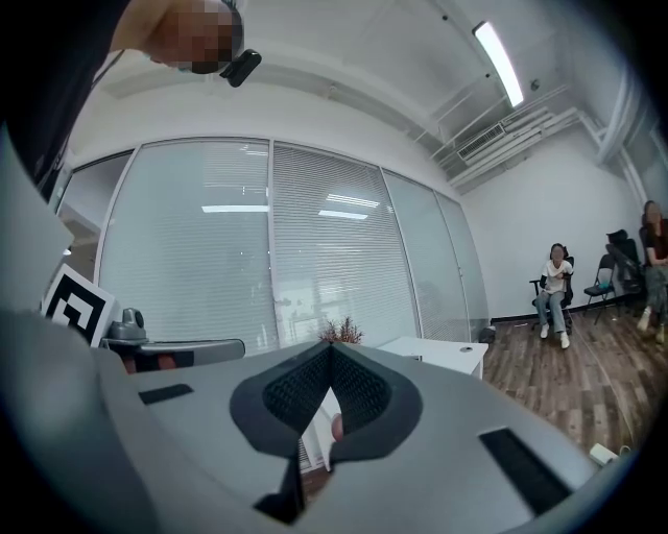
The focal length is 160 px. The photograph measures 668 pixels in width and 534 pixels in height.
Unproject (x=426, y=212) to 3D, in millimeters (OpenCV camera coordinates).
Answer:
(1129, -663, 1703)

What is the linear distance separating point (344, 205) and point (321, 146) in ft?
2.125

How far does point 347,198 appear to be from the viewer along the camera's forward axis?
1.209m

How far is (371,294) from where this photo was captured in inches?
42.88

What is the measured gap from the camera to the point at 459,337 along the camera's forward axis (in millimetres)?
1483

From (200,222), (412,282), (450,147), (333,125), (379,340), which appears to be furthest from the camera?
(450,147)

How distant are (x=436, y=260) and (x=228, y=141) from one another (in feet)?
7.368

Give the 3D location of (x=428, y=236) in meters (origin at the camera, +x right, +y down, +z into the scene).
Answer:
(1.055, -0.338, 1.584)

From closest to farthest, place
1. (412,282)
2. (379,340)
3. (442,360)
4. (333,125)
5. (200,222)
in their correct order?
(442,360), (200,222), (379,340), (412,282), (333,125)

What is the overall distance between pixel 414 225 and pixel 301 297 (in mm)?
1351

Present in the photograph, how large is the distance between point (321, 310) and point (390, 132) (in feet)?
8.914

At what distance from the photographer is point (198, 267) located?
0.684 meters

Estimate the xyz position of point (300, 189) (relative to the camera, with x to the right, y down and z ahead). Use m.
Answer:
(-0.242, -0.558, 1.056)

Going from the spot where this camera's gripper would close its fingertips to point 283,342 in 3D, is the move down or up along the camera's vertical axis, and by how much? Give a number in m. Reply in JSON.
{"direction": "down", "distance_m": 0.355}

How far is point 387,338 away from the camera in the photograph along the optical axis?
3.489 ft

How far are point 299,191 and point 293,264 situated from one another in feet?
1.773

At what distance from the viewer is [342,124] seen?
1492 mm

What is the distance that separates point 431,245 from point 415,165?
131.9 centimetres

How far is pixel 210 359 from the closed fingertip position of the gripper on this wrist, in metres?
0.103

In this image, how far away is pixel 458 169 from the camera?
2272 mm

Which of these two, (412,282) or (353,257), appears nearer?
(353,257)

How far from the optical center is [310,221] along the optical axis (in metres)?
1.028

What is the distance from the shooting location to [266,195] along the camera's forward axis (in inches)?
36.70

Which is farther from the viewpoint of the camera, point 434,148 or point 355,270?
point 434,148

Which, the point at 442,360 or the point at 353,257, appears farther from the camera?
the point at 353,257

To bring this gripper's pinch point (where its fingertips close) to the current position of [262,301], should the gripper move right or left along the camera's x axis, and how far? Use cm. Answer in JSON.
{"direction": "left", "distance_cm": 37.3}

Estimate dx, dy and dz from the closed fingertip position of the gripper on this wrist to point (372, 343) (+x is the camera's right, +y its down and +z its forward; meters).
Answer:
(0.270, 0.477, 0.895)
